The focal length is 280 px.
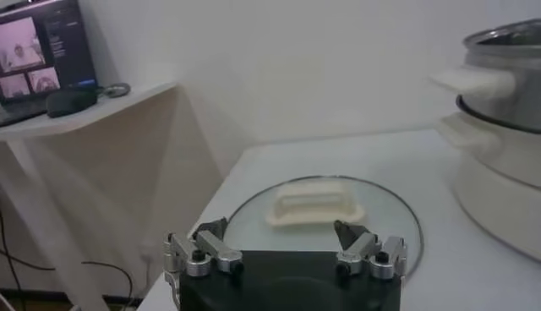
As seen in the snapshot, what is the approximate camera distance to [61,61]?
736 mm

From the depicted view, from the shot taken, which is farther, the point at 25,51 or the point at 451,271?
the point at 25,51

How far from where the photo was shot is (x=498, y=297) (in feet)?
0.88

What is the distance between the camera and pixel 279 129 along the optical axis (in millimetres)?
732

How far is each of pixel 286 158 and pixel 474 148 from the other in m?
0.39

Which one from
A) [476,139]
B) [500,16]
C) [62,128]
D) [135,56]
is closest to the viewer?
[476,139]

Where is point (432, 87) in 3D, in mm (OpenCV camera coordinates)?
(356, -154, 612)

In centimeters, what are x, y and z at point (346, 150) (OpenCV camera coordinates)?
(16.6, -1.6, 62.4)

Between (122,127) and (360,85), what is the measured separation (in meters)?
0.69

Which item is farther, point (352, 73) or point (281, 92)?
point (281, 92)

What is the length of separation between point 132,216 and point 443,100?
1.02m

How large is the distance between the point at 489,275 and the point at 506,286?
16mm

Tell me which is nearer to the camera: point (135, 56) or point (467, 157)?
point (467, 157)

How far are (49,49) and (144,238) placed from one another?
0.67m

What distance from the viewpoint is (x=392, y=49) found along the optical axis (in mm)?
600

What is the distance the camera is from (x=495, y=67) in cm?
26.7

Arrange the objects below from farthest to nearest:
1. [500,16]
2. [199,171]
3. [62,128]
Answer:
[199,171]
[500,16]
[62,128]

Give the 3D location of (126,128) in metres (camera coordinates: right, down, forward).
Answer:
(-0.440, -0.088, 0.837)

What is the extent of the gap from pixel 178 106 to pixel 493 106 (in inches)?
27.31

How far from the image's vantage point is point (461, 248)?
1.076 feet

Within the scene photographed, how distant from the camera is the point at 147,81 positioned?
76.0 centimetres

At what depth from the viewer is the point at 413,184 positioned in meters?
0.46

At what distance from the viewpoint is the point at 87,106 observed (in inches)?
21.64
